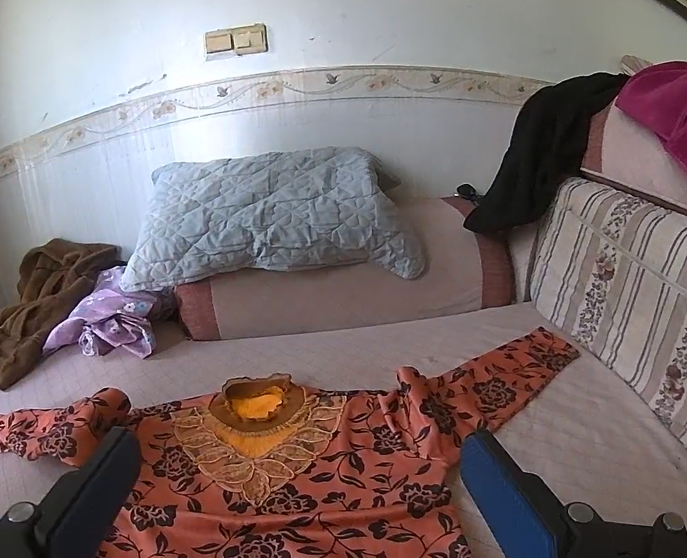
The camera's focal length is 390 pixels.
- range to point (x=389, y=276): 84.6 centimetres.
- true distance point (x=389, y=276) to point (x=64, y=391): 74.2 centimetres.
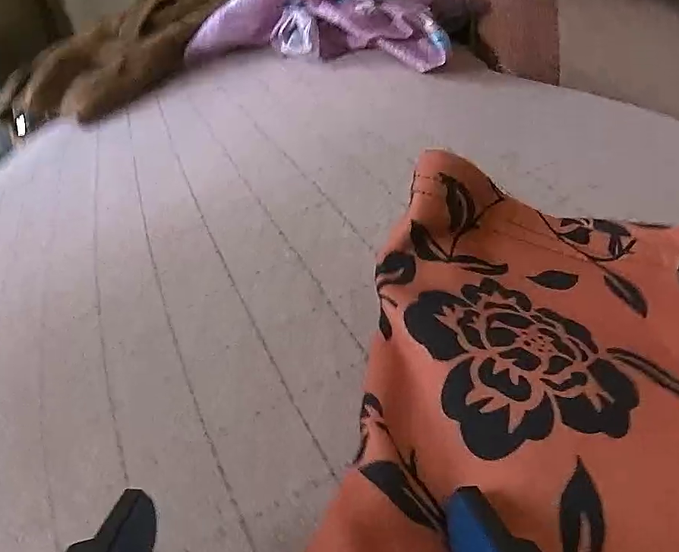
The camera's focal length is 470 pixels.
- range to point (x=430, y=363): 14.1 centimetres.
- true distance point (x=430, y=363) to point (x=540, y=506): 5.5 centimetres.
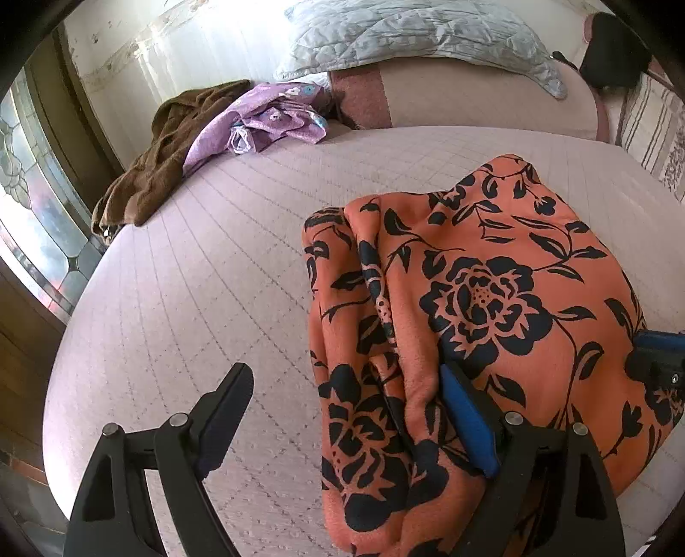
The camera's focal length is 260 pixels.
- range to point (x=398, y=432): 9.4 centimetres.
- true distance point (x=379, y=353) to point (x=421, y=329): 2.2 centimetres.
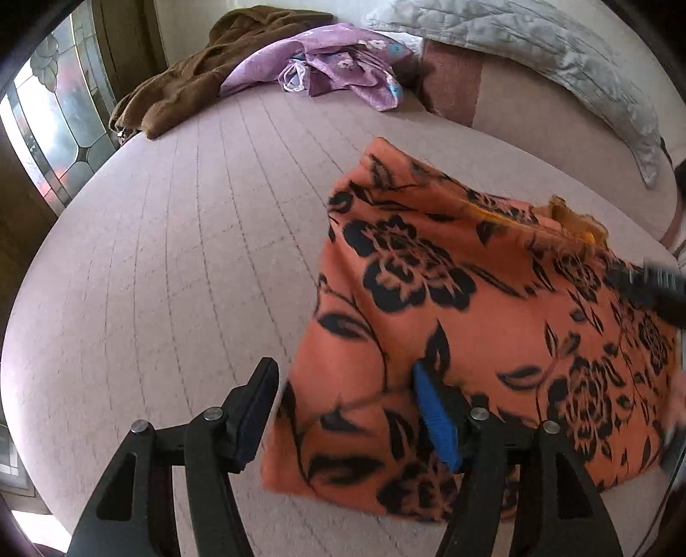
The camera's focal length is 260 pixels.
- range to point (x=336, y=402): 10.8 centimetres.
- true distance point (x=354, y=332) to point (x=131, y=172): 39.1 centimetres.
